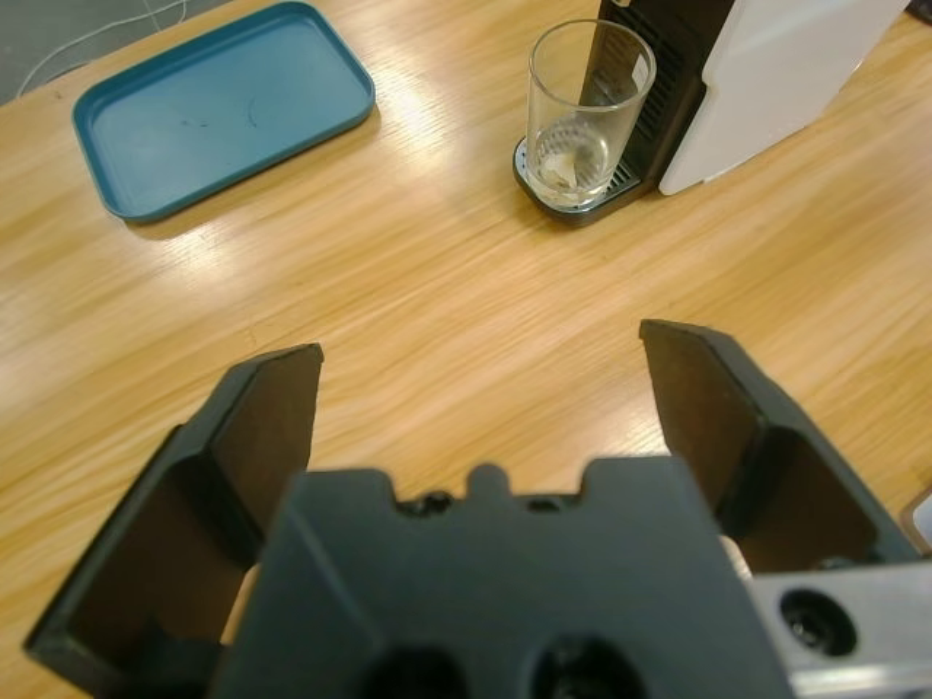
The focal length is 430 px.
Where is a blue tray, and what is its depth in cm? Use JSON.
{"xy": [267, 86], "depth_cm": 38.1}
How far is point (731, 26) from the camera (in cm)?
21.2
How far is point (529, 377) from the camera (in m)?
0.304
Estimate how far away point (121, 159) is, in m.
0.359
